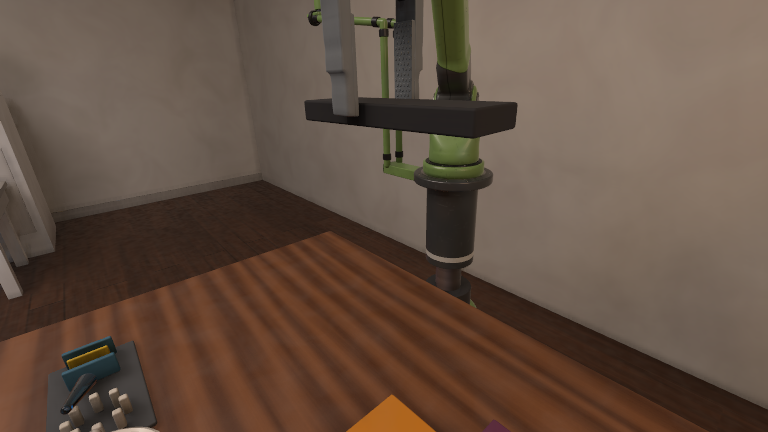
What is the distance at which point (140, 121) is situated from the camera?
3420 millimetres

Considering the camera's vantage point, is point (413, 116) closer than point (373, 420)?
Yes

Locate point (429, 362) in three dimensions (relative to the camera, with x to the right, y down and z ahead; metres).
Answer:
(0.057, 0.185, 0.442)

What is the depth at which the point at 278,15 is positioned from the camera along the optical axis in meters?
3.064

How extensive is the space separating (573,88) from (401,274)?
1271mm

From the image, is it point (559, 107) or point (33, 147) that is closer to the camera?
point (559, 107)

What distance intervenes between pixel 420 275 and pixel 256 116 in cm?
290.9

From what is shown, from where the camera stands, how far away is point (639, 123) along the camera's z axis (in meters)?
1.311

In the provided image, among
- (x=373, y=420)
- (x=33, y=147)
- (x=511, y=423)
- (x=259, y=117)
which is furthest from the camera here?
(x=259, y=117)

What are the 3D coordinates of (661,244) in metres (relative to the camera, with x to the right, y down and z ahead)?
(1.073, 0.110, 1.358)

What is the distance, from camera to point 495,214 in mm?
1899

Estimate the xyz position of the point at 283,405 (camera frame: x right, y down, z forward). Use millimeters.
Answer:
(-112, 211, 390)

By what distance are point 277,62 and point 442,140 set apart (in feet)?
10.168

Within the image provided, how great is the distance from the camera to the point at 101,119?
3227 mm

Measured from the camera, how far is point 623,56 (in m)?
1.295

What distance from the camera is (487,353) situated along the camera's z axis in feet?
1.489

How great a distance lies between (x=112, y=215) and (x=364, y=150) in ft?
8.416

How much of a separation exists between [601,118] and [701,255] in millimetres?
616

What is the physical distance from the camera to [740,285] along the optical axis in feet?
3.981

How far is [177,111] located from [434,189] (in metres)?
3.784

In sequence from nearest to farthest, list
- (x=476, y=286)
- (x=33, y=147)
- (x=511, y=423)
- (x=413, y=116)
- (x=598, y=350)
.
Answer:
(x=413, y=116)
(x=511, y=423)
(x=598, y=350)
(x=476, y=286)
(x=33, y=147)

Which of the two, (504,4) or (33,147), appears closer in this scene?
(504,4)

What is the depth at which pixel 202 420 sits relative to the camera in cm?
37.6
